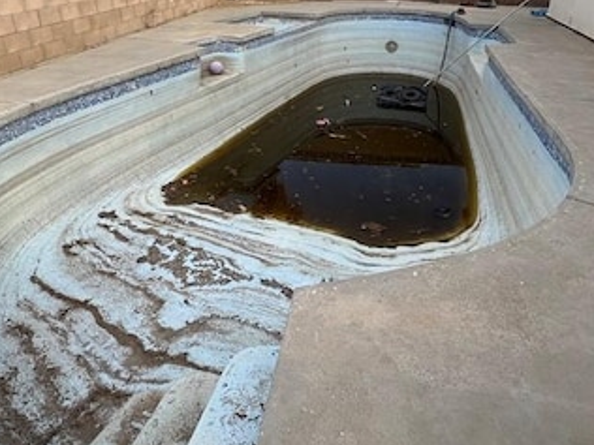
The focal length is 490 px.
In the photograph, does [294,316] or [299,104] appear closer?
[294,316]

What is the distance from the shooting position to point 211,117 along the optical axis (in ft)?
20.5

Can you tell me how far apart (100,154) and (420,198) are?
130 inches

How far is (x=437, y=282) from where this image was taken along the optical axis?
2.04m

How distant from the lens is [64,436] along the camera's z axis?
2.66m

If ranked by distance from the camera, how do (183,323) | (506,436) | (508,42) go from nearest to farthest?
(506,436), (183,323), (508,42)

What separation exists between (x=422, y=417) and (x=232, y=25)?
7.88 metres

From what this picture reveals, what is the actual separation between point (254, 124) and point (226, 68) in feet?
2.91

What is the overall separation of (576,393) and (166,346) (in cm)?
229

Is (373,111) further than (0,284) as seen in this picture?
Yes

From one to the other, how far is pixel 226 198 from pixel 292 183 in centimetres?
76

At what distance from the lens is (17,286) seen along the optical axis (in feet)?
11.9

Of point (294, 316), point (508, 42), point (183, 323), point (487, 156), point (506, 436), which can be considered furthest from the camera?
point (508, 42)

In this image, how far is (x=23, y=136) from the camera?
171 inches

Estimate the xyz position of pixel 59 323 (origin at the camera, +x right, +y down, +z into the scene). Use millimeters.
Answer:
(-1495, 612, 3303)

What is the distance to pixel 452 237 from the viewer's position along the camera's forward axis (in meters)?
4.30

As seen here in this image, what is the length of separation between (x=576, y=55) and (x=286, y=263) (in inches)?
187

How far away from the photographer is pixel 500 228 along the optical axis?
160 inches

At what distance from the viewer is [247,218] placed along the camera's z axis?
448 centimetres

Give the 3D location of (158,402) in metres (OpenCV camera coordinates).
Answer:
(-0.70, 0.90, 2.71)

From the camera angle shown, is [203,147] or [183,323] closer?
[183,323]

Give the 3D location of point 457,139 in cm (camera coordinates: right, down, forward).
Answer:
(219, -115, 635)

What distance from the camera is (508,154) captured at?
456 cm
